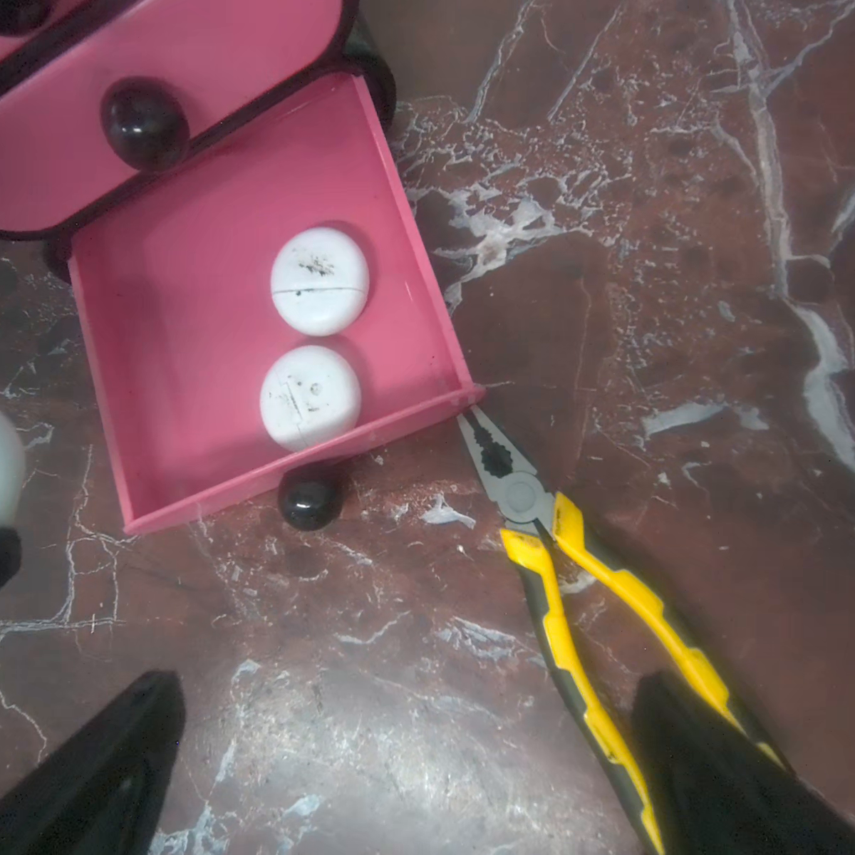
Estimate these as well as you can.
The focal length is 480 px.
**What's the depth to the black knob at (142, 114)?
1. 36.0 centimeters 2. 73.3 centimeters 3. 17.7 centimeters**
3

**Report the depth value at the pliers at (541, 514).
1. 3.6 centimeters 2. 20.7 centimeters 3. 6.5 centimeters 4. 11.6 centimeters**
2

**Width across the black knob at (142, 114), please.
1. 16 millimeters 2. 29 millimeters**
2

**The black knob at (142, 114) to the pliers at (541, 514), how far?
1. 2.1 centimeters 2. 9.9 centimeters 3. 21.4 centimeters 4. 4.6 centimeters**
3

